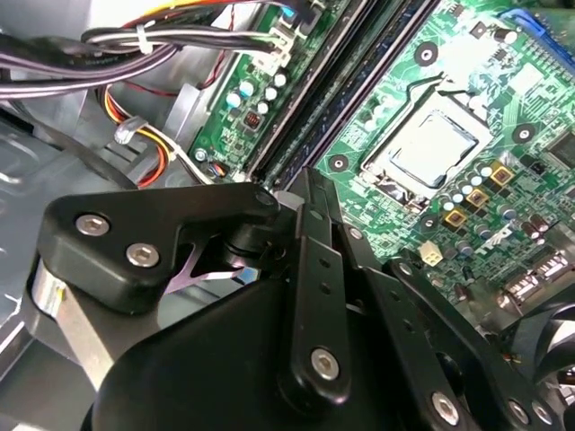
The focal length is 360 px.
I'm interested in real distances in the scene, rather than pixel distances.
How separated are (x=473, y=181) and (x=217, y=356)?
0.647 feet

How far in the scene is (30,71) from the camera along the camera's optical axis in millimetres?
124

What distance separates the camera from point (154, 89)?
0.217 m

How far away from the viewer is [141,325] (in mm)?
72

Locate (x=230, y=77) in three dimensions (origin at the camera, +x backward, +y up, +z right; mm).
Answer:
(-197, 75, -31)

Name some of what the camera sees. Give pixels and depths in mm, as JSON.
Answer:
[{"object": "square silver processor socket", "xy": [422, 148], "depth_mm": 205}]

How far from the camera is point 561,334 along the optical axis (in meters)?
0.198

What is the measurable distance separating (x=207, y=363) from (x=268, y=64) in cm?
14.4

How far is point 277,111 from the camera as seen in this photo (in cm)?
19.7

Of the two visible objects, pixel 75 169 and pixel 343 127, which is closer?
pixel 75 169

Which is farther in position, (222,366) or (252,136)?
(252,136)

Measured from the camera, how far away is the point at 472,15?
173 mm

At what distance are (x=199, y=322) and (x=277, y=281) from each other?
1.01 inches

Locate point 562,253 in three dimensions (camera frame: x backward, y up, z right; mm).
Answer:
(-230, -27, 181)

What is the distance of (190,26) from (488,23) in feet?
0.471

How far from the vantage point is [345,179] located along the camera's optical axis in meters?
0.225

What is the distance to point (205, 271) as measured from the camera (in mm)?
108

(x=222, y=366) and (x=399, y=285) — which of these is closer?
(x=222, y=366)
